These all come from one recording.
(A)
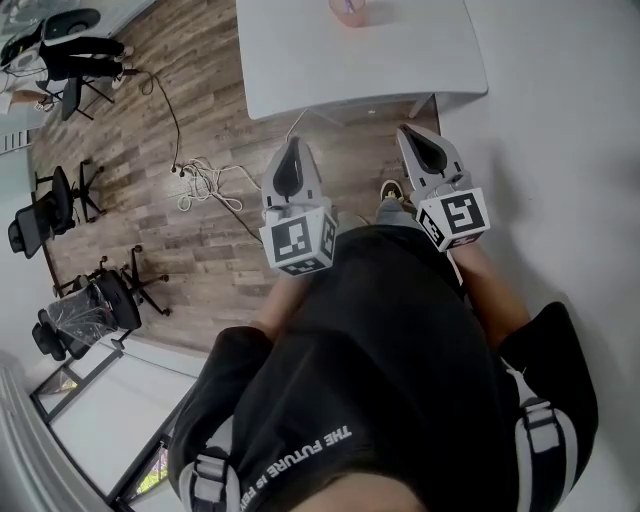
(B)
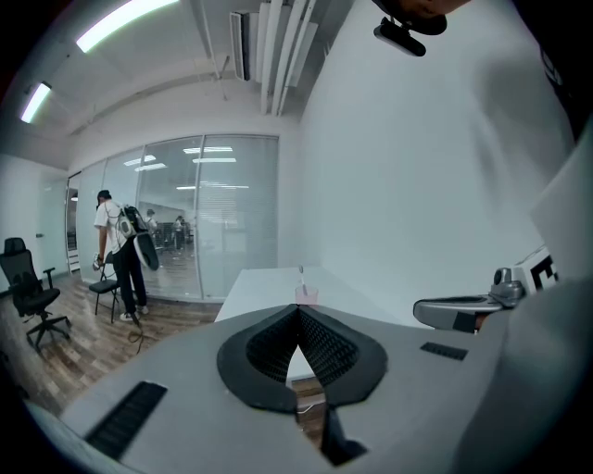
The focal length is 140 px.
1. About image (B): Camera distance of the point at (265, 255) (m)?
1.85m.
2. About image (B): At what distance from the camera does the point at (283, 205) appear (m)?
1.82m.
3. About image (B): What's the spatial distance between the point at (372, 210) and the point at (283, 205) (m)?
1.39m.
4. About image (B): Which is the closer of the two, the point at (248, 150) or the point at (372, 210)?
The point at (372, 210).
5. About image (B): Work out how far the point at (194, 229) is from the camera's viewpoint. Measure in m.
1.60m.
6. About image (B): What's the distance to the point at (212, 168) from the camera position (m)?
1.60m.
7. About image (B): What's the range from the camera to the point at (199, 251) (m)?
1.64m.
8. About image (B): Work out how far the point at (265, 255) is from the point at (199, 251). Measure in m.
0.90m.
